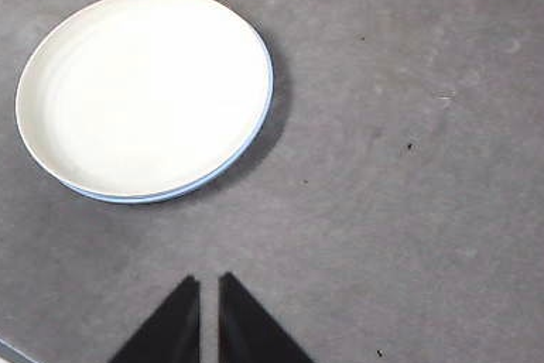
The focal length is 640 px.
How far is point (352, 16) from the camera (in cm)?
53.3
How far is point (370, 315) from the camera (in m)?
0.404
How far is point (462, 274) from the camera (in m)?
0.405
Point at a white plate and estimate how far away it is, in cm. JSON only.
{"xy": [143, 95], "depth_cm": 52.5}
